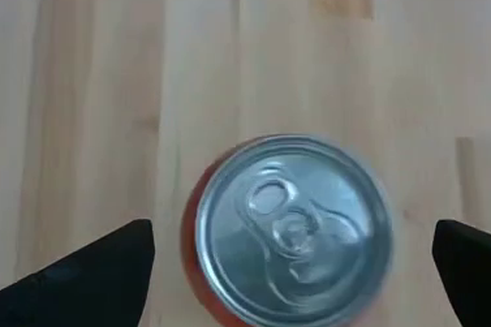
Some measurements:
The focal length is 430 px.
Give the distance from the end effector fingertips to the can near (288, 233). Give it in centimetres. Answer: 0.6 centimetres
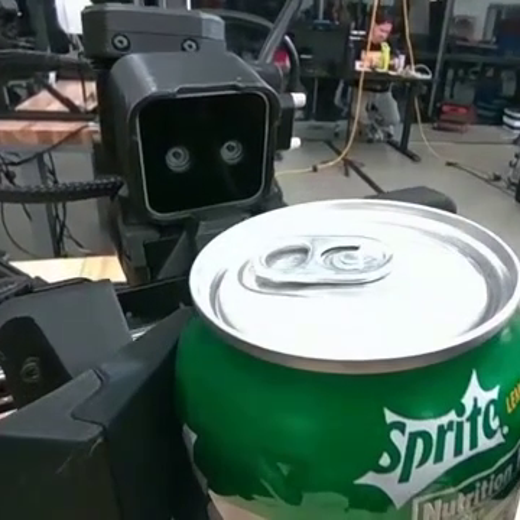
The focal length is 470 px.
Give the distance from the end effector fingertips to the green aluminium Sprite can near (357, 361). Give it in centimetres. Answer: 5.0 centimetres
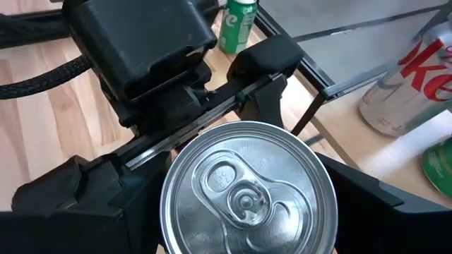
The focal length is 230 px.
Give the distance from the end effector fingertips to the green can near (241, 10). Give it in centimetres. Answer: 39.9 centimetres
